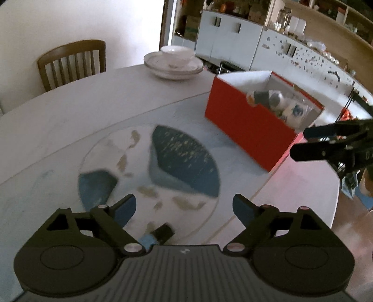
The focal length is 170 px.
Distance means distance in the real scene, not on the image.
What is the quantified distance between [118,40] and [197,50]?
1.77 metres

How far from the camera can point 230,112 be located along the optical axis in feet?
1.14

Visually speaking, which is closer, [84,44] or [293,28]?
[84,44]

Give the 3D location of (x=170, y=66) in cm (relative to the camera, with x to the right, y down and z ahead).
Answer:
(-4.7, -28.8, 51.6)

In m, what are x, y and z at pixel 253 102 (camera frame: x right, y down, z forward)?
(0.188, -0.143, 0.436)

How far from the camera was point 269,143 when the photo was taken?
296 mm

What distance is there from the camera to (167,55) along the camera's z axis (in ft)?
1.54

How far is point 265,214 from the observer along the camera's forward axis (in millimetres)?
90

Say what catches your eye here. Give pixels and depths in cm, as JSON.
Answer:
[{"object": "pale worktop", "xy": [70, 116], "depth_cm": 35.2}]

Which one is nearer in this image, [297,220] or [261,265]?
[261,265]

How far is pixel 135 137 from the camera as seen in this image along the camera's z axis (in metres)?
0.34

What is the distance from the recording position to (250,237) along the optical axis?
0.06m

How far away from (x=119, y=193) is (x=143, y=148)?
101 millimetres

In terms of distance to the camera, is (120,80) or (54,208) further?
(120,80)

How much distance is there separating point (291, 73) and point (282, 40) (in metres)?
0.39

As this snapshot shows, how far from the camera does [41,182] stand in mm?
234

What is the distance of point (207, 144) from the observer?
0.35 meters

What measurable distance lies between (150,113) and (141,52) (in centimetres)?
107.7
